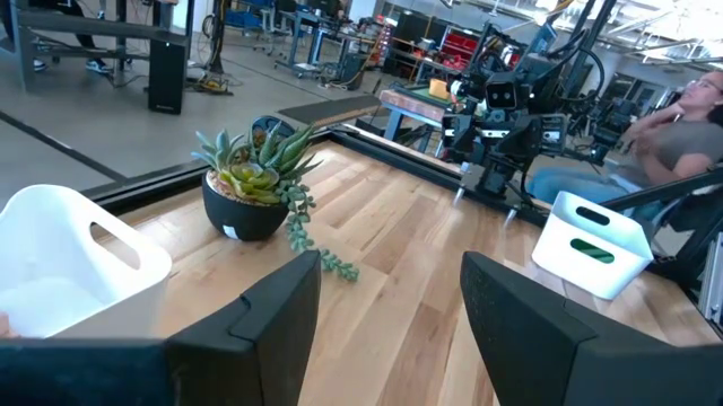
Question: find the forward offset of the black pot at pixel column 246, row 221 from the fingertips along the gripper's pointing direction
I need it in centimetres. Leave out the unit.
Answer: 25.8

Question: Looking at the gripper, is the black pot at pixel column 246, row 221 off to its left or its right?
Answer: left

